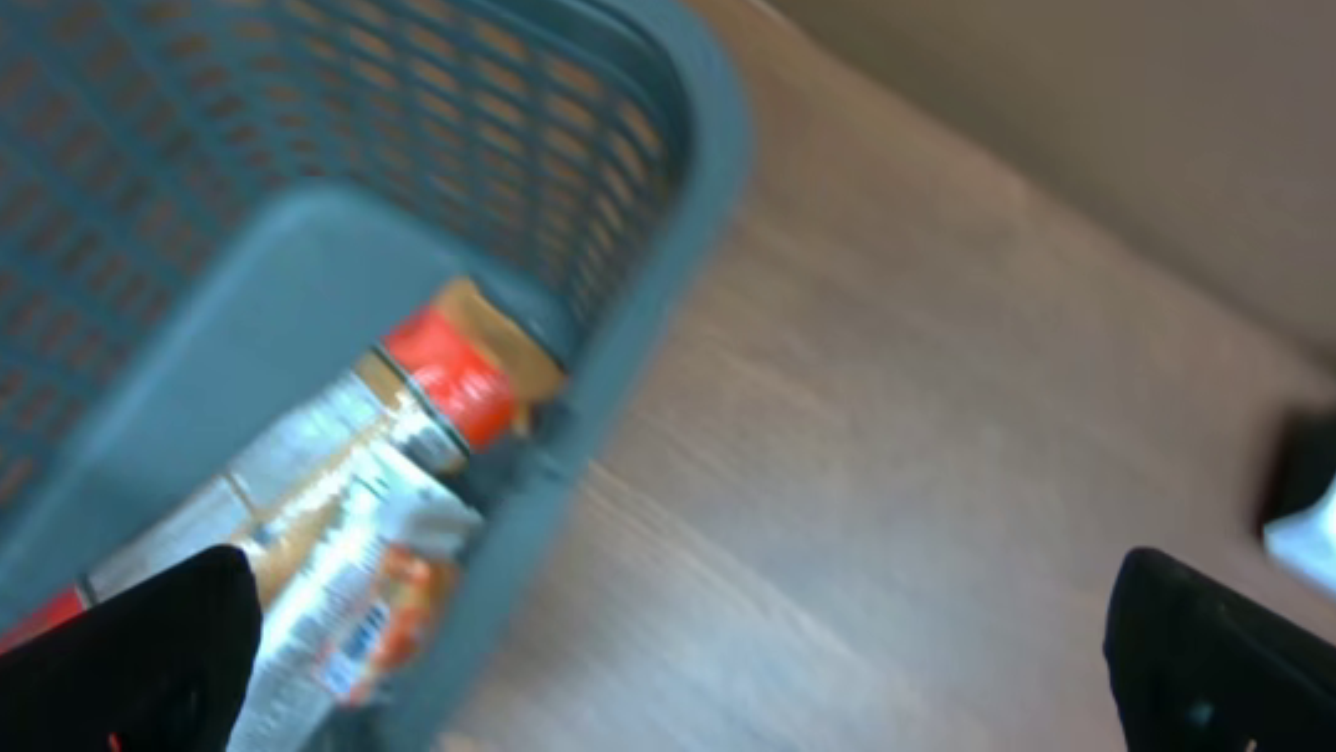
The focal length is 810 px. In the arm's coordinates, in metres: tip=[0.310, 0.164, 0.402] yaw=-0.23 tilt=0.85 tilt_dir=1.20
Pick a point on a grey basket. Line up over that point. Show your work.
Grey basket: at (274, 95)
Going straight down, the gripper lands at: (556, 623)
Error right in the picture ≈ -0.171 m
Error up in the picture ≈ 0.262 m
Picture right, in the arm's axes = (cos(yaw), sin(yaw)) = (cos(-0.23), sin(-0.23)) = (0.974, -0.228)
Picture up, in the arm's axes = (-sin(yaw), cos(yaw)) = (0.228, 0.974)
Move = error right × picture right + error up × picture up = -0.171 × (0.974, -0.228) + 0.262 × (0.228, 0.974) = (-0.107, 0.294) m
New position = tip + move = (0.310, 0.164) + (-0.107, 0.294) = (0.203, 0.458) m
Distance to move = √((-0.107)² + 0.294²) = 0.313 m
Lined up before moving (within 0.02 m)? 0.313 ≥ 0.02, so no
